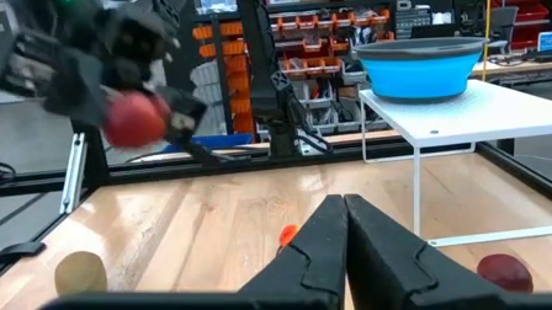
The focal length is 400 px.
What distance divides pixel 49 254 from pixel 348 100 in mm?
1964

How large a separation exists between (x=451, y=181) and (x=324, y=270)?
0.620m

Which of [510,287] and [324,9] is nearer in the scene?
[510,287]

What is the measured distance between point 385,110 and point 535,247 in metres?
0.246

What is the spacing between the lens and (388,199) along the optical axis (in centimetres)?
58.5

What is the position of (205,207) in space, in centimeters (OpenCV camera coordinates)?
(-10.9, 8.1, 63.5)

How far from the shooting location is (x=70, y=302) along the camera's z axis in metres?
0.036

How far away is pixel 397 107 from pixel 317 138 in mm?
268

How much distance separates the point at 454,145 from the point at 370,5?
1628 mm

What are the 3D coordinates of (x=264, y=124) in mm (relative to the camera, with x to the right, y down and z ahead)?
(-21, -58, 770)

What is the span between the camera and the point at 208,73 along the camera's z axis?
270.6 centimetres

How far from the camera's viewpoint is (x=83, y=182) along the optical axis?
2.466ft

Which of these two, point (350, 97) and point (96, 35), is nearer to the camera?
point (96, 35)

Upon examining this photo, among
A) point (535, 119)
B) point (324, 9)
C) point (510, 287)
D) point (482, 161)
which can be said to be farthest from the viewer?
point (324, 9)

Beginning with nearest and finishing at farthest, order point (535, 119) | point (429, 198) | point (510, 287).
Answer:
point (510, 287)
point (535, 119)
point (429, 198)

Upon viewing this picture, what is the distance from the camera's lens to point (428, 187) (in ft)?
2.004

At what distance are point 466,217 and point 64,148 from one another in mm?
3887

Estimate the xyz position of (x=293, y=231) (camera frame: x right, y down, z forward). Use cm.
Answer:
(2.3, 9.3, 48.6)

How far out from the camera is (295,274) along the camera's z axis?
63mm

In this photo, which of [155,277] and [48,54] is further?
[155,277]

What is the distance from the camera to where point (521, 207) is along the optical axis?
51.7cm

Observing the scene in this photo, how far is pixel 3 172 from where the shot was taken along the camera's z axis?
83.5 centimetres

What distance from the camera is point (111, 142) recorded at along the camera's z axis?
323 mm
